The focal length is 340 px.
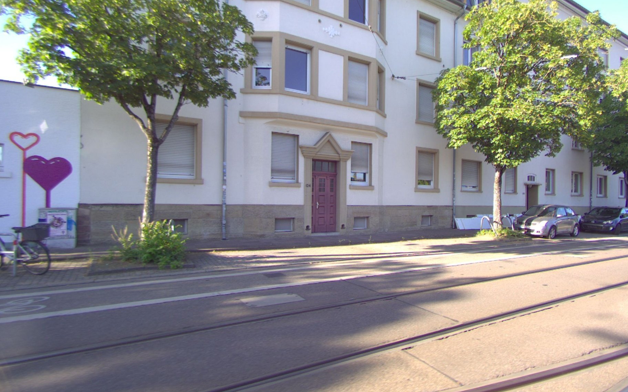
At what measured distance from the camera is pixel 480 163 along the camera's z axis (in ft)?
61.0

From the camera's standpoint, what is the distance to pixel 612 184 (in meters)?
27.1

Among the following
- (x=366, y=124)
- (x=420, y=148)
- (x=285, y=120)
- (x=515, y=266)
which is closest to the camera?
(x=515, y=266)

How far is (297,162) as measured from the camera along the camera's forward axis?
12690 millimetres

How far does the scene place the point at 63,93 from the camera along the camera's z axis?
9.49m

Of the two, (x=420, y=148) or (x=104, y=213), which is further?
(x=420, y=148)

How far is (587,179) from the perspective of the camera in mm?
24785

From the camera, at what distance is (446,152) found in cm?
1717

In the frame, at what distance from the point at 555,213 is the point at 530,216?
113 centimetres

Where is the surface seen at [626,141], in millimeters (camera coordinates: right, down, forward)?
(18438, -3098, 19591)

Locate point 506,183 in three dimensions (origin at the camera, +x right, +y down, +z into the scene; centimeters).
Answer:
(1158, -73, 2009)

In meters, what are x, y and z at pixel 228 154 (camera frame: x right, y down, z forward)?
(-2.93, -1.37, 11.73)

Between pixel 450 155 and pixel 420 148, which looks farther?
pixel 450 155

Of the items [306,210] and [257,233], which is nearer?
[257,233]

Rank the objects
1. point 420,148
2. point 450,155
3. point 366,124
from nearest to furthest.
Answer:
point 366,124, point 420,148, point 450,155

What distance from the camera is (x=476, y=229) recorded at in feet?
48.6

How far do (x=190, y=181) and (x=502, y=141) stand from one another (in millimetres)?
11978

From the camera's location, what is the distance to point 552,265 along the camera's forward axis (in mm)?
7921

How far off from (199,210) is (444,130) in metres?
12.4

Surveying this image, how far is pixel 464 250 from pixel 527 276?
376cm

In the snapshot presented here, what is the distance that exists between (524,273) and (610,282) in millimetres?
1432

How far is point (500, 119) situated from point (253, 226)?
33.0 feet

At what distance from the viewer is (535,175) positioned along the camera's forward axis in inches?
841
